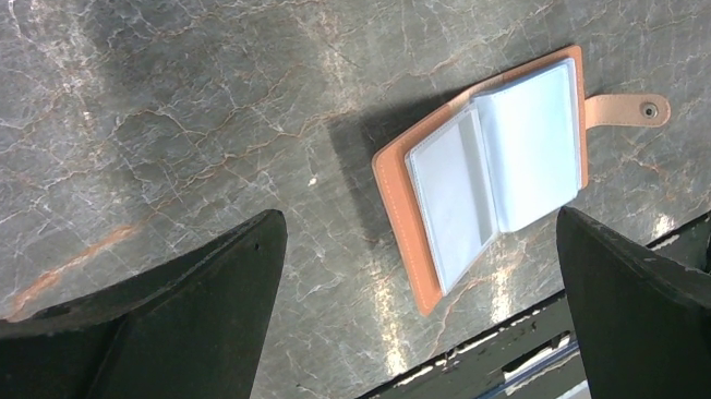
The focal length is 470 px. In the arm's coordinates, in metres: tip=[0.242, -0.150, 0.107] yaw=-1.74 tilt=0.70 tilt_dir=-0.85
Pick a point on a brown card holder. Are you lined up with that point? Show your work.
Brown card holder: at (609, 109)
Spot straight below the gripper: (325, 132)
Gap right in the image ≈ 0.188 m
Gap up in the image ≈ -0.012 m, ignoring height (the point only appears above the landing spot because of the viewpoint)
Image right, in the arm's axes = (cos(yaw), sin(yaw)) = (cos(-1.74), sin(-1.74)) = (-0.168, -0.986)
Image up, in the arm's axes = (-sin(yaw), cos(yaw)) = (0.986, -0.168)
Move = gap right * image right + gap up * image up = 0.188 * (-0.168, -0.986) + (-0.012) * (0.986, -0.168) = (-0.043, -0.183) m
Target = tip + move = (0.242, -0.150) + (-0.043, -0.183) = (0.199, -0.333) m
Length of the move = sqrt((-0.043)^2 + (-0.183)^2) = 0.188 m
Lined up (within 0.02 m)? 0.188 >= 0.02, so no
